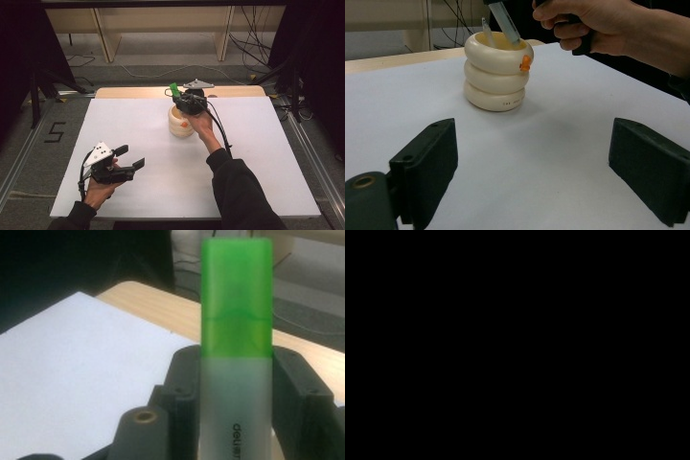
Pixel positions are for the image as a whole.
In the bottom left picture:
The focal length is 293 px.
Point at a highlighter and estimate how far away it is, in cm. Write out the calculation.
Pixel: (236, 295)
Endpoints: (202, 374), (270, 374)
Apparent size = 270 - 202 = 68 px
Real size ≈ 1.9 cm
Depth = focal length · real size / apparent size = 293 · 1.9 / 68 = 8.2 cm
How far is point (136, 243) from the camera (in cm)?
125.2
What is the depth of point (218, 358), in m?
0.079
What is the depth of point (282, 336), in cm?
39.9
